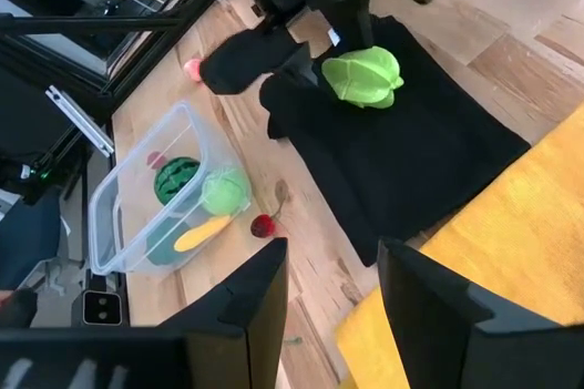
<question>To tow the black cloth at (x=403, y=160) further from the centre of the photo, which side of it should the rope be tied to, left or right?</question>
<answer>right</answer>
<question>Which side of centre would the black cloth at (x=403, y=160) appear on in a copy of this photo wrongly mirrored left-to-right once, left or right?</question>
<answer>left</answer>
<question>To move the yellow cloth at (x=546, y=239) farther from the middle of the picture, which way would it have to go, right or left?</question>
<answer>right</answer>
